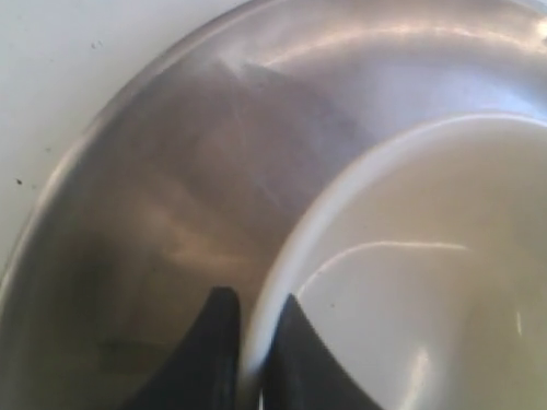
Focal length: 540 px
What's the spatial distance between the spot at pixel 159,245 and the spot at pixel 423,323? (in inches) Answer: 3.2 inches
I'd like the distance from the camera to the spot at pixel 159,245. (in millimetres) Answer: 147 millimetres
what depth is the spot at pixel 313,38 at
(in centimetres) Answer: 16.6 centimetres
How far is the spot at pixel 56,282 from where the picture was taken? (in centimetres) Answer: 13.9 centimetres
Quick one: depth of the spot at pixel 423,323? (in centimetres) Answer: 16.4 centimetres
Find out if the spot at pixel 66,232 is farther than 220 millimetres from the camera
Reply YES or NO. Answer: NO
